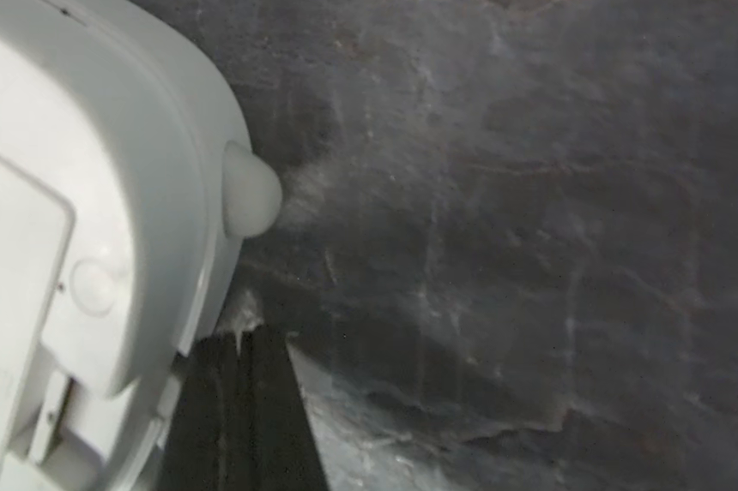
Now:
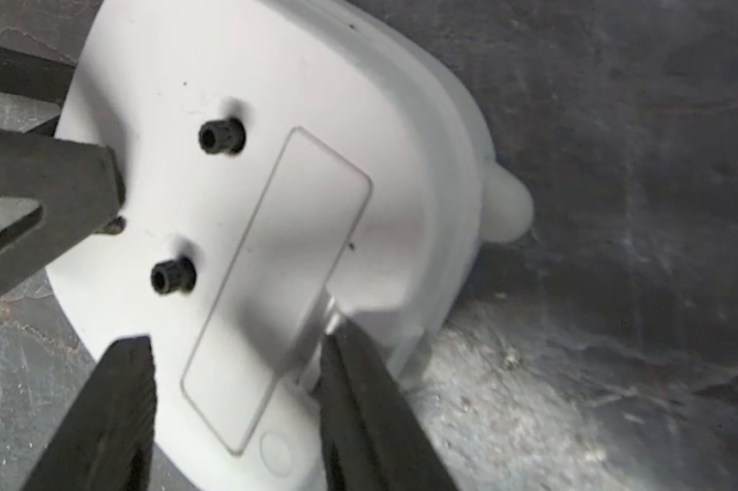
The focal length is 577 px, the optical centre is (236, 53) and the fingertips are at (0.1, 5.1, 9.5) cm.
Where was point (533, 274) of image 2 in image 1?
[327, 316]
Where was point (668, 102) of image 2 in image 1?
[482, 157]
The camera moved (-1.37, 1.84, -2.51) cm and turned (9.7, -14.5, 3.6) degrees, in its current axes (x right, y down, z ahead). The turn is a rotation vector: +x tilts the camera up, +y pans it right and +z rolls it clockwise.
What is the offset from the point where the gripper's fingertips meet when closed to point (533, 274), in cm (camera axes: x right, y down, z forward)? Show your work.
Same point in image 1: (327, 316)
Lens distortion: small
Corrected for the turn = (327, 316) rotated by (-9.7, 14.5, -3.6) degrees = (529, 463)
Shift in y = 463 − 274 = 189 px
Pixels from centre = 463 − 53 = 410 px
Depth = (focal length × move down − pixels from centre × move ahead) ÷ shift = (577 × 1.84 − 410 × (-2.51)) ÷ 189 = (1061.68 − (-1029.1)) ÷ 189 = 2090.78 ÷ 189 = 11.1 cm
Right of the camera ≈ 5.7 cm
Down from the camera ≈ 4.0 cm
From the fingertips = (right, down, depth) − fingertips = (5.7, 4.0, 11.1) − (0.1, 5.1, 9.5) = (5.6, -1.1, 1.6) cm
Is that point where the fingertips would close? no
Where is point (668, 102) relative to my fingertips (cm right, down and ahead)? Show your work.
Same point in image 1: (482, 157)
Lens distortion: small
Corrected for the turn = (482, 157) rotated by (-9.7, 14.5, -3.6) degrees = (711, 265)
Shift in y = 265 − 102 = 163 px
Pixels from centre = 265 − 53 = 212 px
Depth = (focal length × move down − pixels from centre × move ahead) ÷ shift = (577 × 1.84 − 212 × (-2.51)) ÷ 163 = (1061.68 − (-532.12)) ÷ 163 = 1593.8 ÷ 163 = 9.8 cm
Right of the camera = (x − centre x) × depth ÷ focal length = (668 − 236) × 9.8 ÷ 577 = 7.3 cm
Down from the camera = (y − centre y) × depth ÷ focal length = (102 − 53) × 9.8 ÷ 577 = 0.8 cm
From the fingertips = (right, down, depth) − fingertips = (7.3, 0.8, 9.8) − (0.1, 5.1, 9.5) = (7.2, -4.3, 0.3) cm
Is that point where the fingertips would close? no
